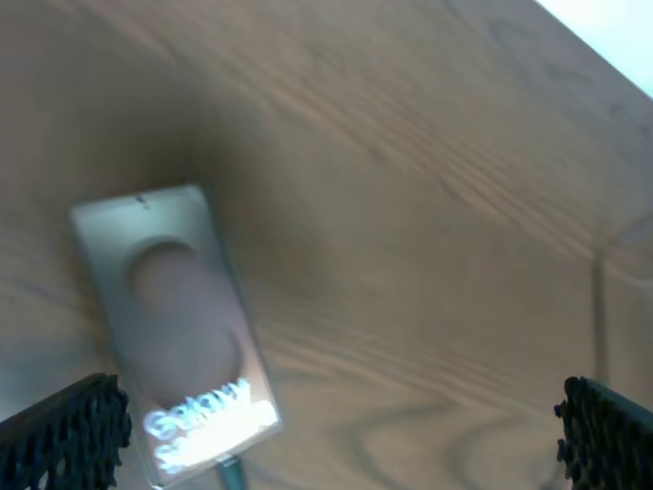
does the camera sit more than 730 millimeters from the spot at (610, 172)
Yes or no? No
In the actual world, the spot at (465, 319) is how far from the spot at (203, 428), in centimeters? Estimated: 23.2 centimeters.
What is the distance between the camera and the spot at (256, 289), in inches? Its depth is about 11.7 inches.
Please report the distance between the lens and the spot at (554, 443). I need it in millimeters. 396 millimeters.
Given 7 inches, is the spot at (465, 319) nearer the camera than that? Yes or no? No
